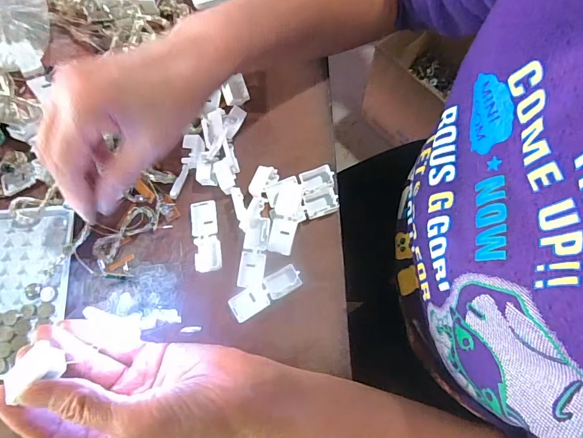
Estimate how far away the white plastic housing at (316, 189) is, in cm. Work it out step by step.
Opposite edges: (316, 168), (323, 217)
Actual size ≈ 4.0 cm
Size in the image = √((323 - 316)² + (217 - 168)²) = 49 px
Focal length ≈ 390 px
Distance from the camera = focal length × actual size / size in the image = 390 × 4.0 / 49 = 31.8 cm
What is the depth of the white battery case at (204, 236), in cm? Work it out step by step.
Opposite edges: (202, 201), (209, 273)
Actual size ≈ 5.7 cm
Size in the image = √((209 - 202)² + (273 - 201)²) = 72 px
Distance from the camera = focal length × actual size / size in the image = 390 × 5.7 / 72 = 30.9 cm
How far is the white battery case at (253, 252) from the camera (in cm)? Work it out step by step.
Opposite edges: (259, 216), (249, 287)
Actual size ≈ 5.6 cm
Size in the image = √((259 - 249)² + (287 - 216)²) = 72 px
Distance from the camera = focal length × actual size / size in the image = 390 × 5.6 / 72 = 30.3 cm
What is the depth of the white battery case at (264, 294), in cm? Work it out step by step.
Opposite edges: (232, 314), (299, 270)
Actual size ≈ 6.1 cm
Size in the image = √((299 - 232)² + (314 - 270)²) = 80 px
Distance from the camera = focal length × actual size / size in the image = 390 × 6.1 / 80 = 29.7 cm
